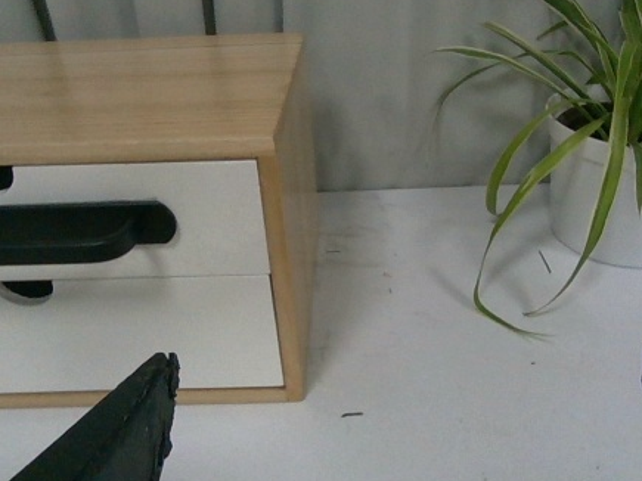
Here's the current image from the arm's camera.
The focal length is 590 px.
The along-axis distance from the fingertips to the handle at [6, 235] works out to 207 millimeters.
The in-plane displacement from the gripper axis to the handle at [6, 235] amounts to 199 millimeters to the left and 102 millimeters down.
